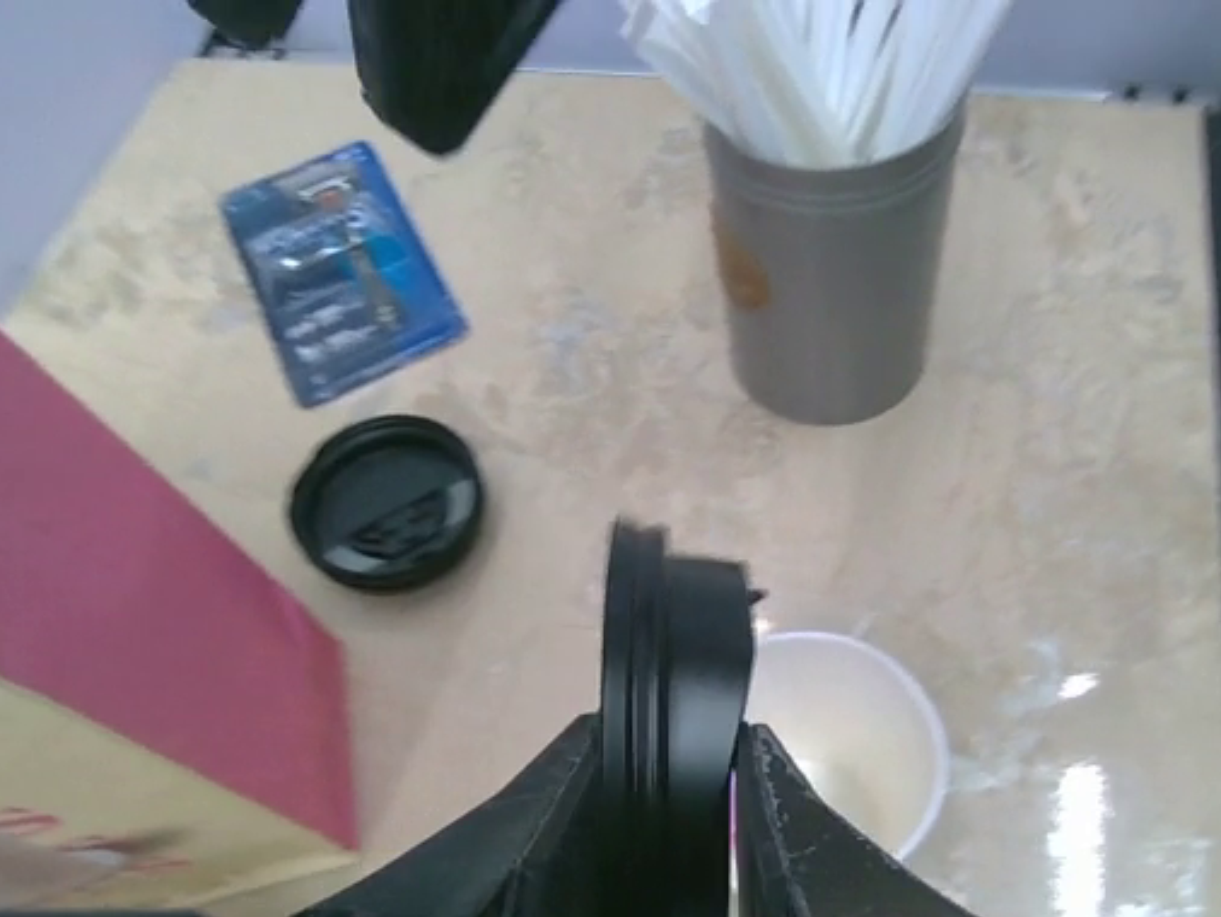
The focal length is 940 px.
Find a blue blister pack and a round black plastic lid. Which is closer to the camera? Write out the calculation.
Blue blister pack: at (358, 302), depth ≈ 54.4 cm
Round black plastic lid: at (389, 493), depth ≈ 45.9 cm
Comparison: 45.9 < 54.4
Answer: round black plastic lid
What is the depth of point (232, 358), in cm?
53.7
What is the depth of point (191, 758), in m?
0.290
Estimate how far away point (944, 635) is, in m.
0.426
